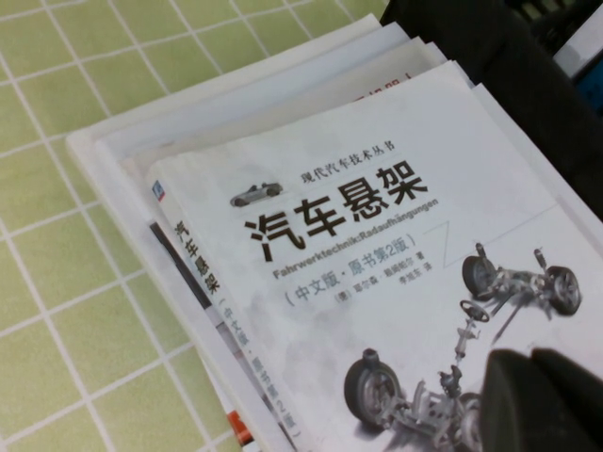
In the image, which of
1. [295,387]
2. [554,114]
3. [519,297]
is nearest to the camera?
[295,387]

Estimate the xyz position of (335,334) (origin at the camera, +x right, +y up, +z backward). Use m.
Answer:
(0.018, -0.043, -0.239)

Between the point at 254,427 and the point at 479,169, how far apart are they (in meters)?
0.18

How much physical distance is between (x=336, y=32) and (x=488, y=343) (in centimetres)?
21.6

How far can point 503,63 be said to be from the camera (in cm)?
33.4

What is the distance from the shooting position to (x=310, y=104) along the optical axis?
0.33m

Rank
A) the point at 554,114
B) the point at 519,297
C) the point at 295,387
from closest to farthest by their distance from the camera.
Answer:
1. the point at 295,387
2. the point at 519,297
3. the point at 554,114

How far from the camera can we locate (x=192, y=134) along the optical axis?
308mm

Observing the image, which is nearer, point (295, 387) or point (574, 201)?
point (295, 387)

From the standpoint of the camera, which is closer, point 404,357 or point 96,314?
point 404,357

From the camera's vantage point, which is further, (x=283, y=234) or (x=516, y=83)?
(x=516, y=83)

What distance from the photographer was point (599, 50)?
32.7 centimetres

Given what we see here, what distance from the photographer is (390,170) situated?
0.959 ft

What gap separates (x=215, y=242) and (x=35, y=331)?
10.7cm

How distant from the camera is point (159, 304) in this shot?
298 millimetres

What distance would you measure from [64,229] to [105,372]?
3.17 inches

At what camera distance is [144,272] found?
30.4 cm

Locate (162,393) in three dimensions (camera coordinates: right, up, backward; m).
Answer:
(-0.064, -0.079, -0.281)

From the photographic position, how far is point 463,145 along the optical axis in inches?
12.34

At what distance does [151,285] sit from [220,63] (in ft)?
0.53

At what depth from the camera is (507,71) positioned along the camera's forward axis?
0.33 meters

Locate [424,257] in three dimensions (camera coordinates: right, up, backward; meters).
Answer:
(0.062, -0.012, -0.269)

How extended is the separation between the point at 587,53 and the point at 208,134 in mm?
223
